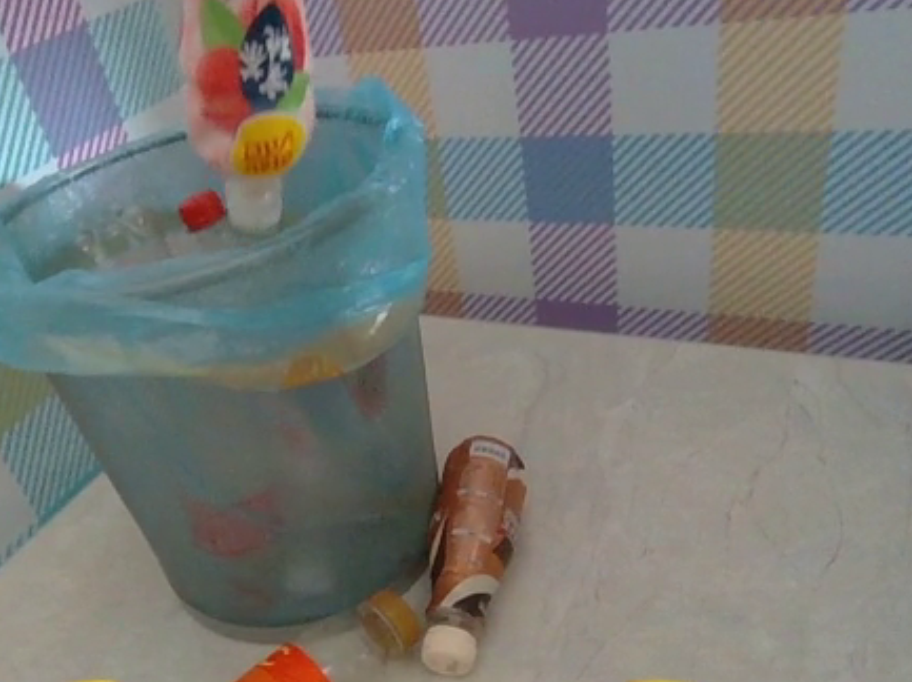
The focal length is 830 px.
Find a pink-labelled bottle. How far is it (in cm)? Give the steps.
Location: (243, 32)
Opposite edges: (186, 71), (308, 63)
Size in pixels = √((308 − 186)² + (71 − 63)²) = 122 px
Physical size ≈ 5.7 cm
Distance from the camera = focal length × physical size ÷ size in pixels = 830 × 5.7 ÷ 122 = 38.8 cm
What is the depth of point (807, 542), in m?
0.535
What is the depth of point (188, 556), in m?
0.516
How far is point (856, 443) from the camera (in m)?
0.597
